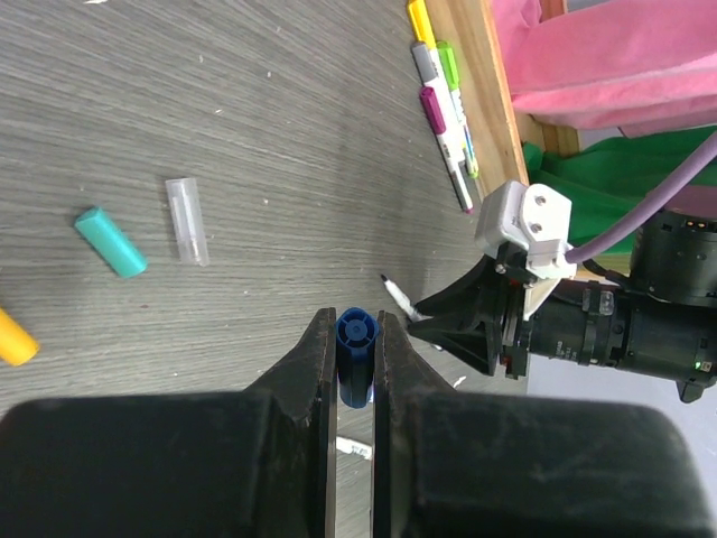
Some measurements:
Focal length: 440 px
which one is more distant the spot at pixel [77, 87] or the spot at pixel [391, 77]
The spot at pixel [391, 77]
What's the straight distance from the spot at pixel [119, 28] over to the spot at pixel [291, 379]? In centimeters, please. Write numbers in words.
Eighteen centimetres
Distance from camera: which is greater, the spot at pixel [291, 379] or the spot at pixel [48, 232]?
The spot at pixel [48, 232]
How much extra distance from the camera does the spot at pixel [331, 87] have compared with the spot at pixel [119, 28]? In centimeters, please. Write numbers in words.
Ten centimetres
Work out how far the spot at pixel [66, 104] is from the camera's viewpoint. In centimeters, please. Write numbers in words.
Seventeen centimetres
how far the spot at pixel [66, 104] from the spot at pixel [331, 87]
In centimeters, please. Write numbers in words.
Sixteen centimetres
